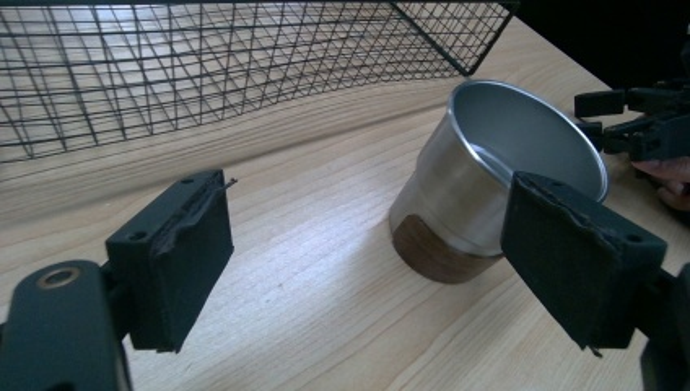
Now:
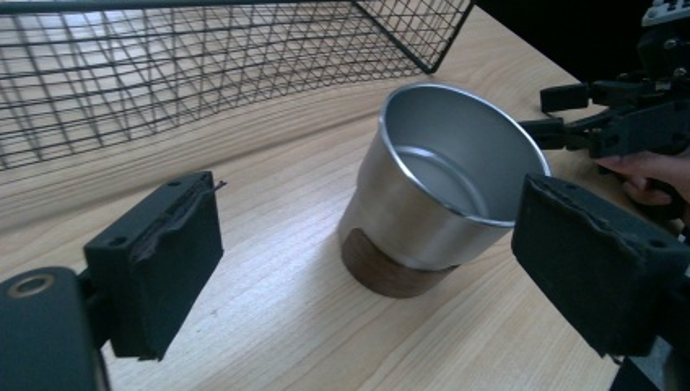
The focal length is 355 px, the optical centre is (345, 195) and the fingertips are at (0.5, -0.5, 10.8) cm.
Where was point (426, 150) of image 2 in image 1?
[477, 145]
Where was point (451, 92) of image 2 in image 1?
[510, 90]
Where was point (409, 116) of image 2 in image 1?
[469, 111]
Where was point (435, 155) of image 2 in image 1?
[485, 150]
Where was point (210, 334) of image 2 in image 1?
[278, 305]
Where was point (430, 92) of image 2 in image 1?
[488, 88]
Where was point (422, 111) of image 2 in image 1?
[481, 107]
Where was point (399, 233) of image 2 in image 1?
[459, 217]
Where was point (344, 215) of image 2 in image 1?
[394, 204]
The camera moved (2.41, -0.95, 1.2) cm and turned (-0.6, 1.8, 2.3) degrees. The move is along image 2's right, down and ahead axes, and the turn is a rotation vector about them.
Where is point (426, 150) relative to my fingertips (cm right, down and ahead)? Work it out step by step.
Match in image 1: (477, 145)
Lens distortion: small
Corrected for the turn = (477, 145) rotated by (0.6, -1.8, -2.3) degrees = (462, 137)
Disparity in x = 462 - 426 = 36 px
Pixels from centre = 462 - 345 = 117 px
Depth = (focal length · move right - pixels from centre · move ahead) / disparity = (355 · 2.41 - 117 · 1.2) / 36 = (855.55 - 140.4) / 36 = 715.15 / 36 = 19.9 cm
Right of the camera = (x - centre x) · depth / focal length = (426 - 345) · 19.9 / 355 = 4.5 cm
Down from the camera = (y - centre y) · depth / focal length = (150 - 195) · 19.9 / 355 = -2.5 cm
From the fingertips = (right, down, depth) - fingertips = (4.5, -2.5, 19.9) - (0.5, -0.5, 10.8) = (4.0, -2.0, 9.1) cm
If I closed now, would that point be between the fingertips? no
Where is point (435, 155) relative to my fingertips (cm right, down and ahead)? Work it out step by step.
Match in image 1: (485, 150)
Lens distortion: small
Corrected for the turn = (485, 150) rotated by (0.6, -1.8, -2.3) degrees = (470, 141)
Disparity in x = 470 - 435 = 35 px
Pixels from centre = 470 - 345 = 125 px
Depth = (focal length · move right - pixels from centre · move ahead) / disparity = (355 · 2.41 - 125 · 1.2) / 35 = (855.55 - 150) / 35 = 705.55 / 35 = 20.2 cm
Right of the camera = (x - centre x) · depth / focal length = (435 - 345) · 20.2 / 355 = 5.1 cm
Down from the camera = (y - centre y) · depth / focal length = (155 - 195) · 20.2 / 355 = -2.3 cm
From the fingertips = (right, down, depth) - fingertips = (5.1, -2.3, 20.2) - (0.5, -0.5, 10.8) = (4.6, -1.8, 9.4) cm
If I closed now, would that point be between the fingertips? no
